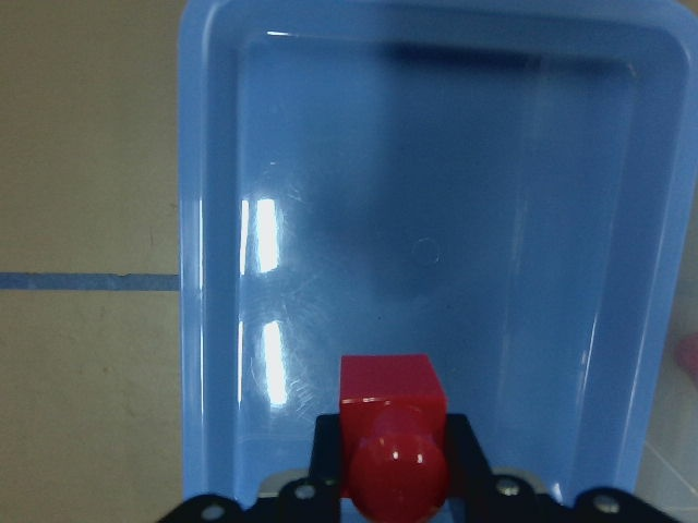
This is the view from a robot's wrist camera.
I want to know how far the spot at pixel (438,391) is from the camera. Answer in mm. About 151 mm.
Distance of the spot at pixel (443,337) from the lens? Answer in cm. About 30.6 cm.
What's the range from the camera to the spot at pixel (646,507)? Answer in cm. About 10.3 cm.
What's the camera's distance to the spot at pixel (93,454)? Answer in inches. About 12.3 in.
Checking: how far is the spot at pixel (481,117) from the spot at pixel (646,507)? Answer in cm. About 22.0 cm.
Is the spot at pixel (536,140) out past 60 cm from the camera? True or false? False.
